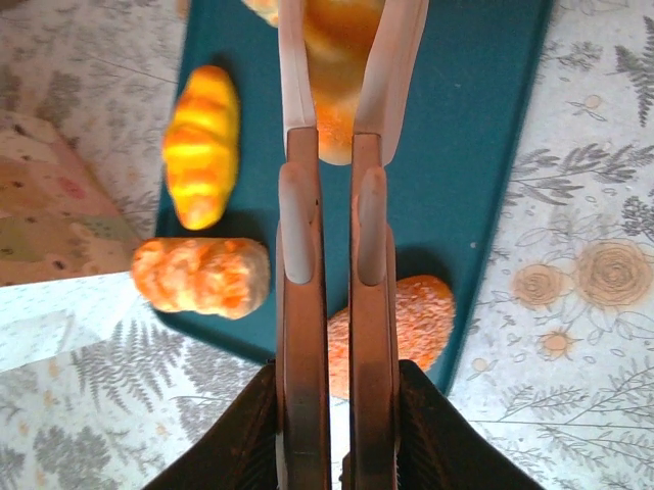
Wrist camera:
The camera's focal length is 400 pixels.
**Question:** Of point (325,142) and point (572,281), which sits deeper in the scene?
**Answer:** Point (572,281).

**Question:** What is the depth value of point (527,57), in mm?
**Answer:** 244 millimetres.

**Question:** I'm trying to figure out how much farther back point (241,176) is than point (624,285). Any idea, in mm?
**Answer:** 87 millimetres.

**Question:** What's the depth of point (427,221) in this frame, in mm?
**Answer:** 270 millimetres.

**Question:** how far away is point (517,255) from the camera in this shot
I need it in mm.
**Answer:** 255 millimetres.

